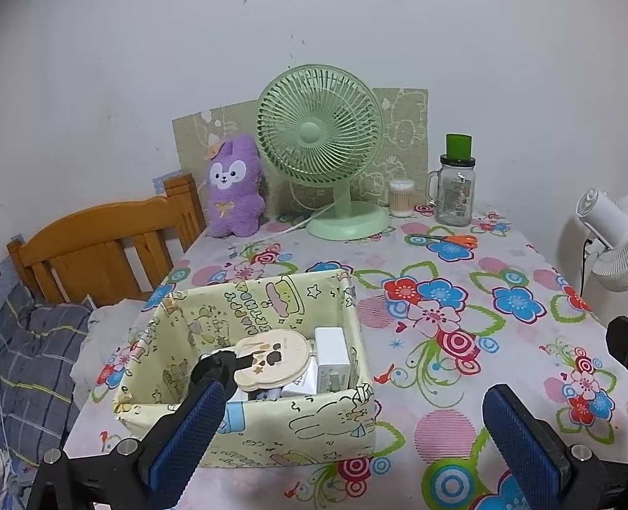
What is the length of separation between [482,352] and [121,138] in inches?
36.00

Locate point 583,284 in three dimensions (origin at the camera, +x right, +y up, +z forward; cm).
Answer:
(71.9, -5.6, 60.3)

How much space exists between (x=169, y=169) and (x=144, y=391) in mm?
647

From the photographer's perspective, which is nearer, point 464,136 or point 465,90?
point 464,136

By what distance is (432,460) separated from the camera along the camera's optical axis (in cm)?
20.3

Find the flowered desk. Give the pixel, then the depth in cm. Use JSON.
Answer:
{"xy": [450, 343], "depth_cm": 31.7}

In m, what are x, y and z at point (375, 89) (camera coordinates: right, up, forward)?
(0.123, 0.369, 0.610)

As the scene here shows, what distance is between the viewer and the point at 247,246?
61.9cm

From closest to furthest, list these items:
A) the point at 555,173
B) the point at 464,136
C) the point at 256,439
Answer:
the point at 256,439 < the point at 464,136 < the point at 555,173

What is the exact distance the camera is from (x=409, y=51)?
1.829ft

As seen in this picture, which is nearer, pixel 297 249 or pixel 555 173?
pixel 297 249

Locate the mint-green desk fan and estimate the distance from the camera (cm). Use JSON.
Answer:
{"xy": [320, 141], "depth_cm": 46.7}

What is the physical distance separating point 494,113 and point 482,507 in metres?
0.758

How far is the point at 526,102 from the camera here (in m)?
0.564

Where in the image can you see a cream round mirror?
(270, 356)

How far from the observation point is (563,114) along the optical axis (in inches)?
21.81

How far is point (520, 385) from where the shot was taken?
0.246 meters

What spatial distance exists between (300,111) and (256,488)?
48.4 centimetres

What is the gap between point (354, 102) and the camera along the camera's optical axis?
433mm

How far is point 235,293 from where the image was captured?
1.012 ft
